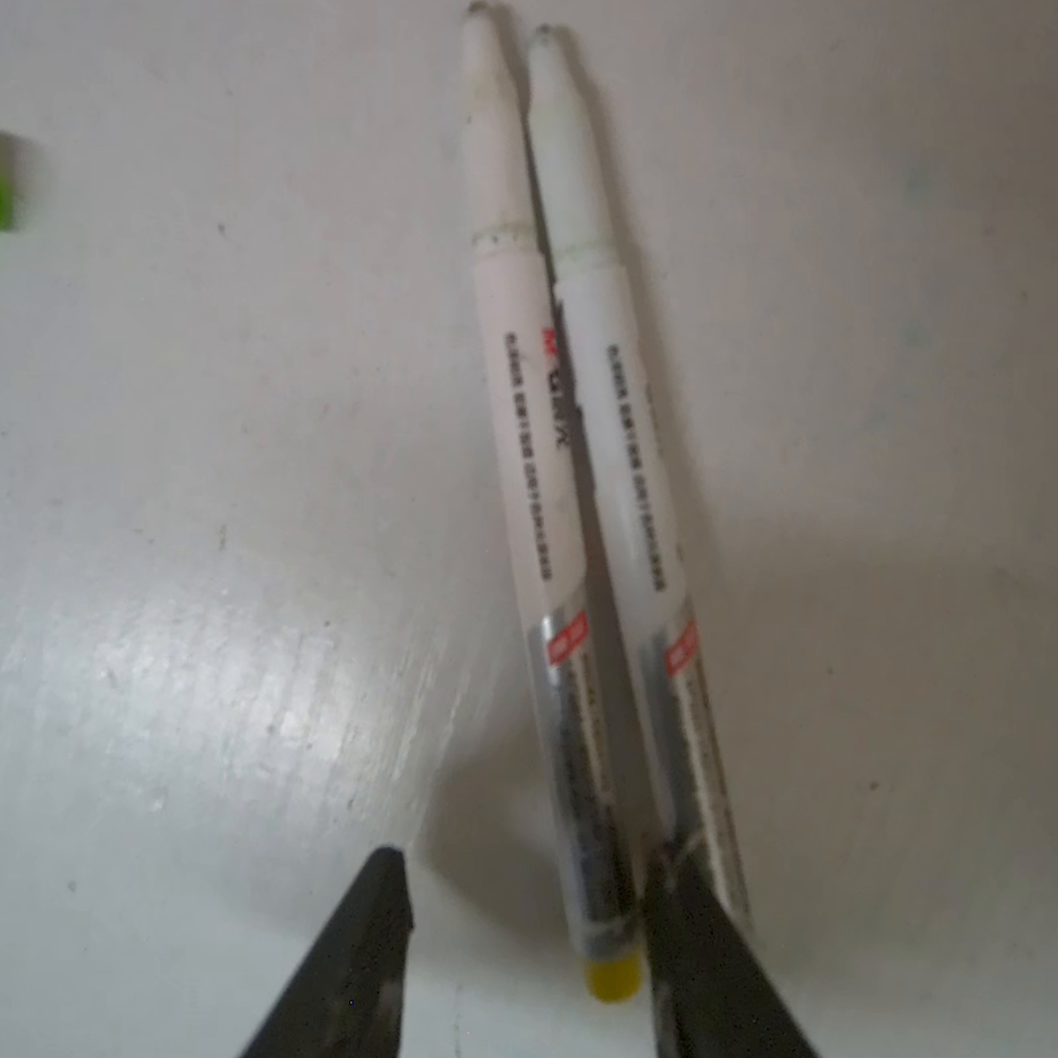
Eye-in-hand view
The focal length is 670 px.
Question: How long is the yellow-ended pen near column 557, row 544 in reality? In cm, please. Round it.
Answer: ~13 centimeters

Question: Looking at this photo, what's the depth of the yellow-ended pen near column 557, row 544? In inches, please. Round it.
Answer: ~4 inches

